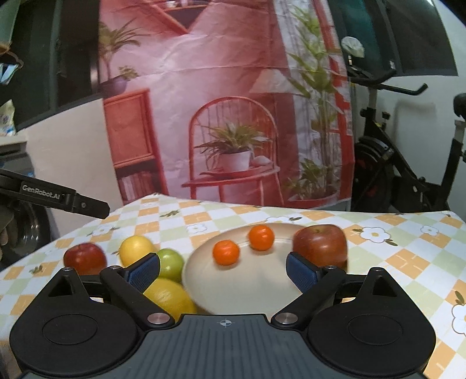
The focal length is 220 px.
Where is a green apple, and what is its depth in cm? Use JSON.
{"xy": [170, 264], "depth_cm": 24.9}
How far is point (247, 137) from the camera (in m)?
0.932
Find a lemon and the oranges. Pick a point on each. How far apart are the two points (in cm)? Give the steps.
Lemon: pixel (136, 249), depth ~ 26.8 cm
Oranges: pixel (226, 252), depth ~ 27.7 cm
Gap in the image plane ~ 11.9 cm
Depth gap = 27.7 - 26.8 = 0.9 cm
Total distance = sqrt(gap in the image plane**2 + depth gap**2) = sqrt(11.9**2 + 0.9**2) = 11.9 cm
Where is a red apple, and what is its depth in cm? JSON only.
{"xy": [84, 258], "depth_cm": 25.1}
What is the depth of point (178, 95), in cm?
80.7
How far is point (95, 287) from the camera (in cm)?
7.8
